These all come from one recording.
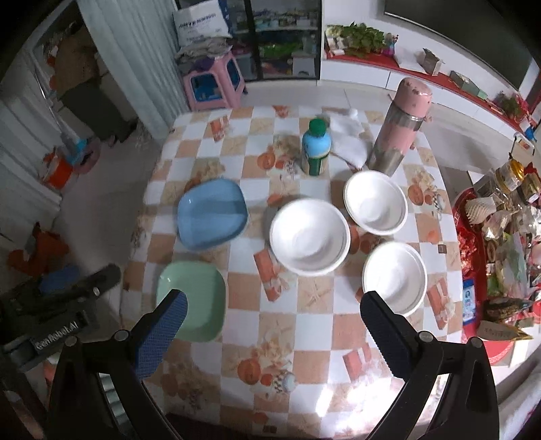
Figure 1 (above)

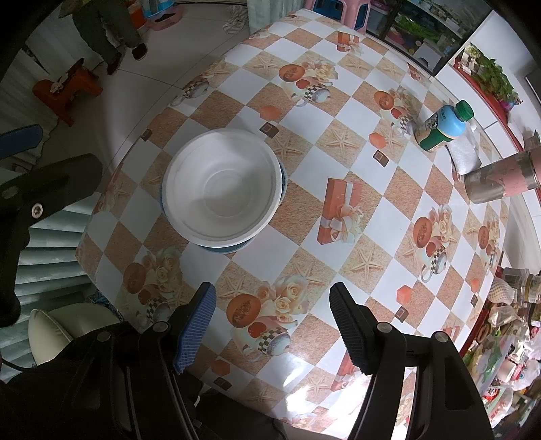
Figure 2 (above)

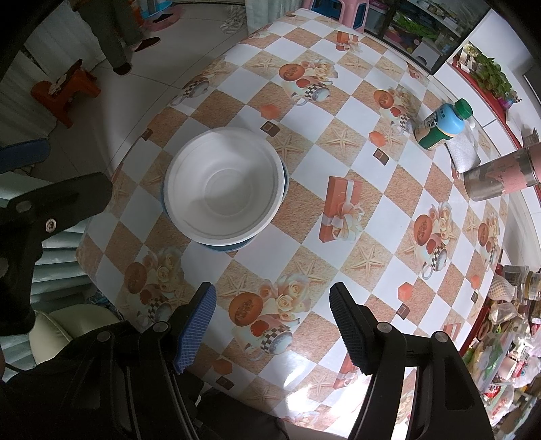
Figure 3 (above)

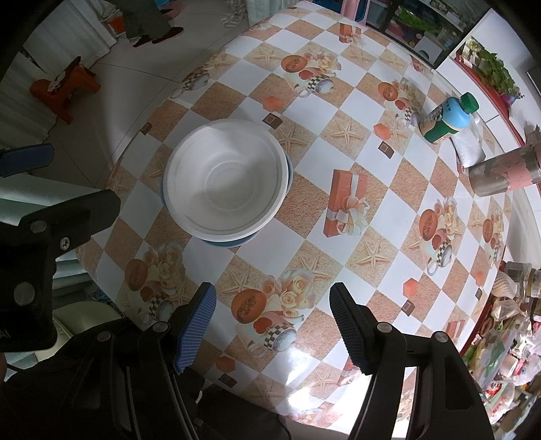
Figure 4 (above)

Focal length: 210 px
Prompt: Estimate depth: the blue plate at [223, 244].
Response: 21.5 cm

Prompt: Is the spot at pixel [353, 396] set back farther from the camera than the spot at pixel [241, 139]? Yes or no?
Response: yes

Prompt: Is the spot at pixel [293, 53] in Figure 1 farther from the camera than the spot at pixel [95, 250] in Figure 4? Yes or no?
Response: yes

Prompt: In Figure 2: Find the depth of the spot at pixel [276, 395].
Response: 25.3 cm

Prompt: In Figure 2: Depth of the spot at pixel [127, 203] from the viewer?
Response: 26.7 cm

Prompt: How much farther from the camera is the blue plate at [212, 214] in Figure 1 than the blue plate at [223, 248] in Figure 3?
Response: 18.5 cm

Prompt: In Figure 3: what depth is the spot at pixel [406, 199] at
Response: 27.5 cm

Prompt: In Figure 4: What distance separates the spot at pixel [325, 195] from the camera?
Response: 26.4 cm

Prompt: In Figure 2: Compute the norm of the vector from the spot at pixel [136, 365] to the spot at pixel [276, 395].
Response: 28.7 cm

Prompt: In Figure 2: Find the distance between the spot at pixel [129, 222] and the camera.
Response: 26.6 cm

